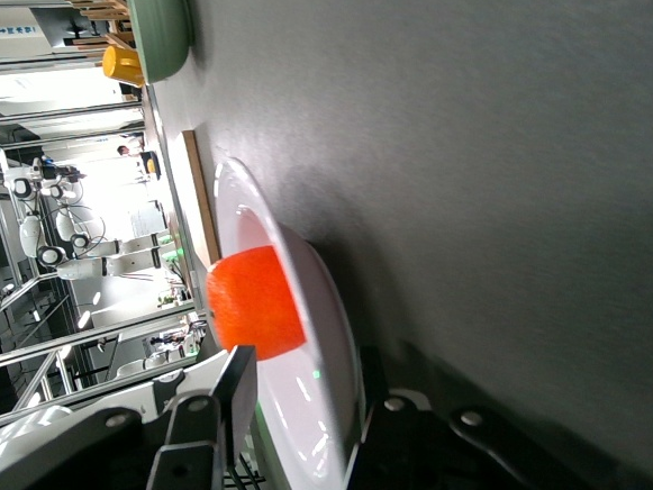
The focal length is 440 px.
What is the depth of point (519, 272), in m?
0.107
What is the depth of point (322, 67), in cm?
18.8
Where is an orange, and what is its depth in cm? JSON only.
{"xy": [254, 305], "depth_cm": 23.4}
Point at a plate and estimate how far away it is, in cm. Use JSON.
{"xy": [337, 338], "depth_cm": 16.4}
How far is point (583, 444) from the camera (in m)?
0.099
